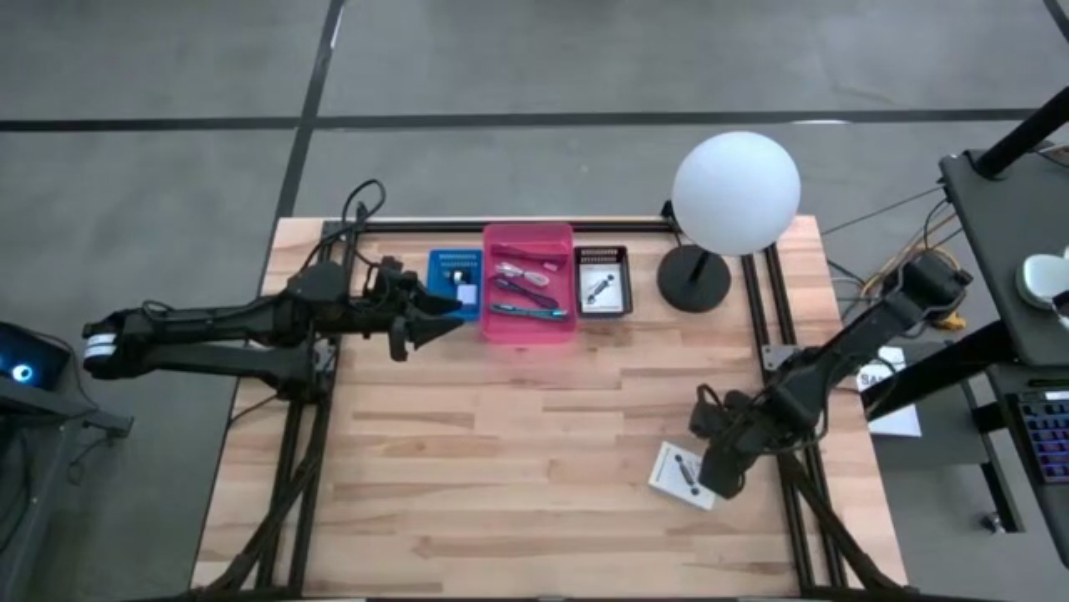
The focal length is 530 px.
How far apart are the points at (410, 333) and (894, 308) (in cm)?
64.1
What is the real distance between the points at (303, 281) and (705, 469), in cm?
66.2
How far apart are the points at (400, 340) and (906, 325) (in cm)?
65.4
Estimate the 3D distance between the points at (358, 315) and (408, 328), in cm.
7.9
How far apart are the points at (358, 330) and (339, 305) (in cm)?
6.4
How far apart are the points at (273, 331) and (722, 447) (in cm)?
65.2
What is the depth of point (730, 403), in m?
0.918
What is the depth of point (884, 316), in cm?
68.9
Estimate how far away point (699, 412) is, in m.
0.874
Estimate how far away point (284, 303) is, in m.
0.751
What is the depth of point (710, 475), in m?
0.833
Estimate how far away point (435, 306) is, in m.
0.823
